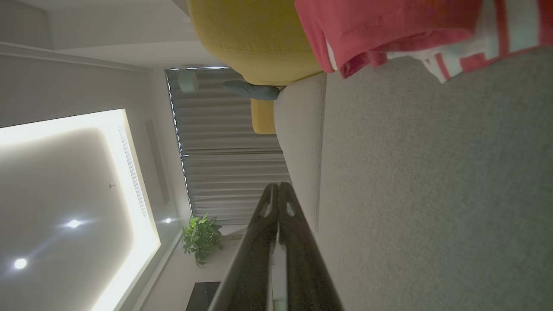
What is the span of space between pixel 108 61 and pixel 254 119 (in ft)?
5.911

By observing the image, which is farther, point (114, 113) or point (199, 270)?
point (199, 270)

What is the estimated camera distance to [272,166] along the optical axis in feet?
13.467

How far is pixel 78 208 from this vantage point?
7.027 feet

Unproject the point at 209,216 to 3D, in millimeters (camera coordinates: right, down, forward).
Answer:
(-1290, 837, 4095)

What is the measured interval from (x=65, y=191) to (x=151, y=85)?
2231 millimetres

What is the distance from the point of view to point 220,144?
3.919 m

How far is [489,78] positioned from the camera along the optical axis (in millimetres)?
107

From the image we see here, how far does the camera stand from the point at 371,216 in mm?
226

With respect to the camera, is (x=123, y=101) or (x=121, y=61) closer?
(x=121, y=61)

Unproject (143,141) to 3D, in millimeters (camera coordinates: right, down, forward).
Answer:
(-2094, -485, 3322)

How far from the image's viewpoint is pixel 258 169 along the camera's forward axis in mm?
4116

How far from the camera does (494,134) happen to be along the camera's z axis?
10.7 cm

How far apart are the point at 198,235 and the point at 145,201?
3.247 ft

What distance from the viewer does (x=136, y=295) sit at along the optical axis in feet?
9.414

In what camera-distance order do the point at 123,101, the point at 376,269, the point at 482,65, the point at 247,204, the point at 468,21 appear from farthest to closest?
the point at 247,204 → the point at 123,101 → the point at 376,269 → the point at 482,65 → the point at 468,21

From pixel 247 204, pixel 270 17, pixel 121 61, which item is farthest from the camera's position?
pixel 247 204

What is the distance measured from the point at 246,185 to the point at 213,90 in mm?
1808

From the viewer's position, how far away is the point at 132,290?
287.5cm

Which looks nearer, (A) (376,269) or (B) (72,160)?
(A) (376,269)

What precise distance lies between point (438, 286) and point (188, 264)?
3948 millimetres

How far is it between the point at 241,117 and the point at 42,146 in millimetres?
2562

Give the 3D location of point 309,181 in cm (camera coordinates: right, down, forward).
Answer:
(11.1, 2.9, 73.3)
